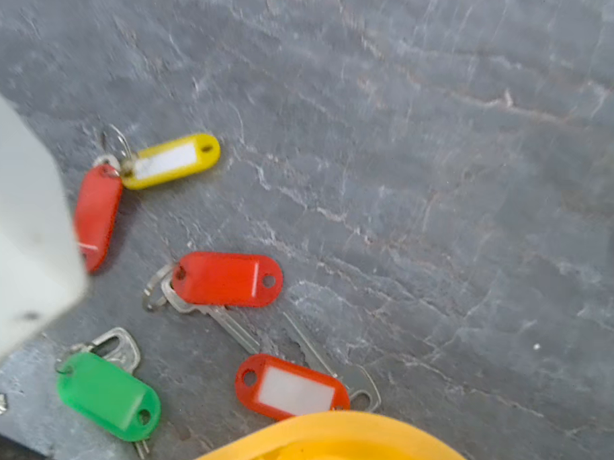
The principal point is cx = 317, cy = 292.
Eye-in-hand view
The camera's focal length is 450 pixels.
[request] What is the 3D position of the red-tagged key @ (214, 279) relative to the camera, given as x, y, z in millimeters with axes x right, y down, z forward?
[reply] -42, -4, 198
